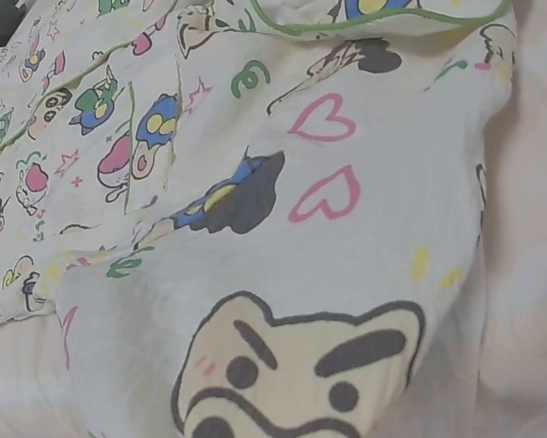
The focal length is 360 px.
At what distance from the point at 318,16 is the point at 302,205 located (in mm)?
117

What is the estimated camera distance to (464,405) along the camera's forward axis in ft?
0.35

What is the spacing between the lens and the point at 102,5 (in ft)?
0.94

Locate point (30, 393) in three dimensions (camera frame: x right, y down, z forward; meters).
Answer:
(-0.141, 0.103, 0.165)

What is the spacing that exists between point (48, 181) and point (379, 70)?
210mm

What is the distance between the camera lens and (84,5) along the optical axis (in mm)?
303

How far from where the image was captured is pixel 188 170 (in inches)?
6.18

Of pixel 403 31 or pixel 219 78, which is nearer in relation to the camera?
pixel 403 31

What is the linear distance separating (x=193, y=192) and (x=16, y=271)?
13.8 centimetres

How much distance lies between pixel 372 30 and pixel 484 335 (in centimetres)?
11.7

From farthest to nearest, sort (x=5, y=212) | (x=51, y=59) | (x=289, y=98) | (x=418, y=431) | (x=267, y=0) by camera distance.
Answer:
(x=51, y=59)
(x=5, y=212)
(x=267, y=0)
(x=289, y=98)
(x=418, y=431)

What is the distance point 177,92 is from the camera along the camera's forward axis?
0.19 m

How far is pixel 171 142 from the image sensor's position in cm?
17.3

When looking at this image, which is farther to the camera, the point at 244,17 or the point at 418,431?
the point at 244,17

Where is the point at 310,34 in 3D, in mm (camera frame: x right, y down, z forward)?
(19, -82, 159)

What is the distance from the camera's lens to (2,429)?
182mm

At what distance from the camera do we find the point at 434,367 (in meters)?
0.11

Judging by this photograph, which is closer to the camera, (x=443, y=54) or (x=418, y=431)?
(x=418, y=431)

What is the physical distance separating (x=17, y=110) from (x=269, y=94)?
30.6 cm

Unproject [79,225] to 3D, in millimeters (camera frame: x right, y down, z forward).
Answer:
(-106, 2, 182)

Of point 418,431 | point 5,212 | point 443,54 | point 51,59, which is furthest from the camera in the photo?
point 51,59

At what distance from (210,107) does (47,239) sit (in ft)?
0.40

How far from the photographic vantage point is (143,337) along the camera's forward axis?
9.4cm
